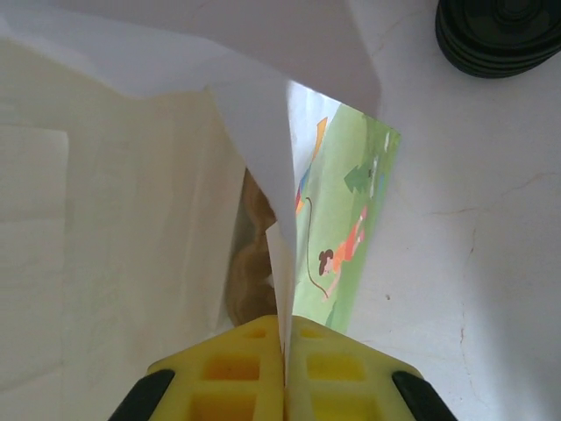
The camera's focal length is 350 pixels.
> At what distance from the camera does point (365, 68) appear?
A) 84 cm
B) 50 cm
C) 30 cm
C
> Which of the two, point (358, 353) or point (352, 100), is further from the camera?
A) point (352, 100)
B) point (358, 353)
A
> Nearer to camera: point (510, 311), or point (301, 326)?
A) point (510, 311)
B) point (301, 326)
B
